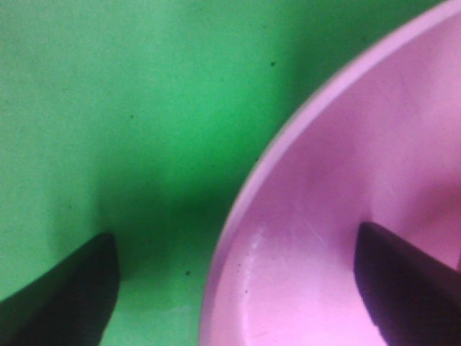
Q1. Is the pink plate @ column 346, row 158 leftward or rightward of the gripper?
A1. right

